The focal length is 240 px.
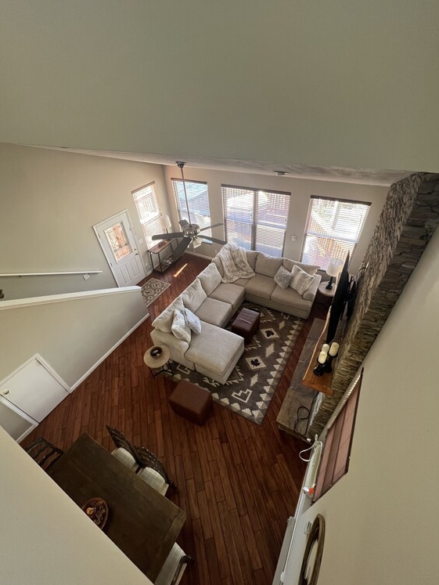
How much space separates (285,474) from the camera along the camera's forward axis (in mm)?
2974

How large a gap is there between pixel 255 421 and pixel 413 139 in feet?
11.9

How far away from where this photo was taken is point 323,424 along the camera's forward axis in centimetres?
289

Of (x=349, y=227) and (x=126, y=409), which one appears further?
(x=349, y=227)

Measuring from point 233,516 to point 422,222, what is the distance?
3.40 meters

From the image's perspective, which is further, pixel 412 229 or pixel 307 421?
pixel 307 421

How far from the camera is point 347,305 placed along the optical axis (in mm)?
2754

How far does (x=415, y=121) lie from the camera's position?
0.63 m

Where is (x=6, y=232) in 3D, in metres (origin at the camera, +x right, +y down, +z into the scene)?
(-2.98, -0.83, 3.38)

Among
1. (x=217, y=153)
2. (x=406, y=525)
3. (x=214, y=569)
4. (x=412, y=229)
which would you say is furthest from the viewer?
(x=214, y=569)

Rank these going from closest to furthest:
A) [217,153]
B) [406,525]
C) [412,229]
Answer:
[406,525] < [217,153] < [412,229]

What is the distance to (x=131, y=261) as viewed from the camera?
19.2 ft

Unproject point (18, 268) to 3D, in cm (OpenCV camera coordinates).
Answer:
(-297, -35, 356)

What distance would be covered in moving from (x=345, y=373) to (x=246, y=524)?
2.08 meters

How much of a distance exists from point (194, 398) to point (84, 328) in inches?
85.6

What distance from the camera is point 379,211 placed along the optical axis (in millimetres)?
4251

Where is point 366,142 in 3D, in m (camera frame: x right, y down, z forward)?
(0.44, -0.44, 0.72)

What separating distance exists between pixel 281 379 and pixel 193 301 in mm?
2119

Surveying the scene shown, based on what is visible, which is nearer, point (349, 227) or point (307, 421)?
point (307, 421)

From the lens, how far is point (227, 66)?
2.33 ft

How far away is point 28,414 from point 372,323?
4.59 metres

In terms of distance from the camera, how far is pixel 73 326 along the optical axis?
382 cm

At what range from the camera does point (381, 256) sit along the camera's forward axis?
1.92 m
